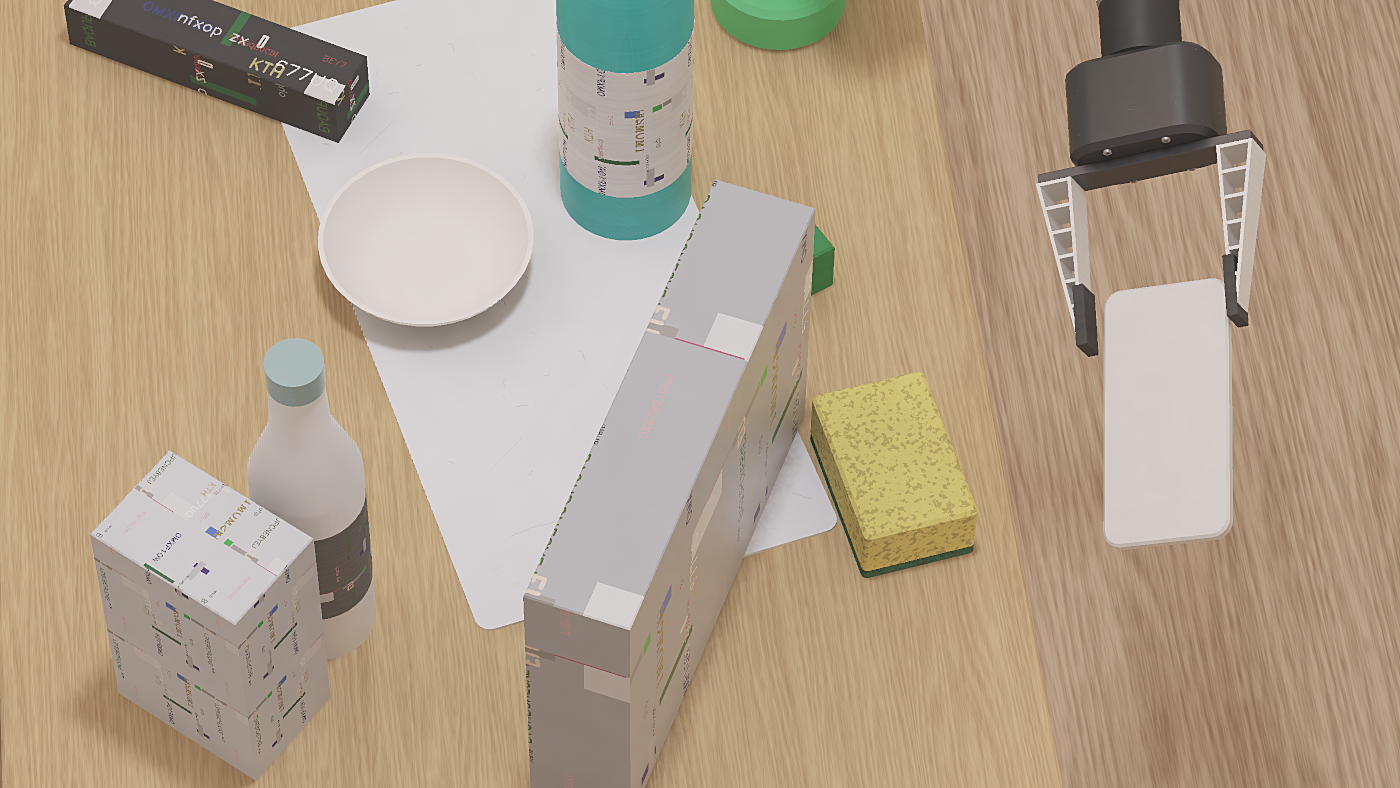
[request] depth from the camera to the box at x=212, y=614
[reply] 2.22 m
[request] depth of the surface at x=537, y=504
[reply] 2.44 m
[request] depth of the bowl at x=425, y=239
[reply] 2.54 m
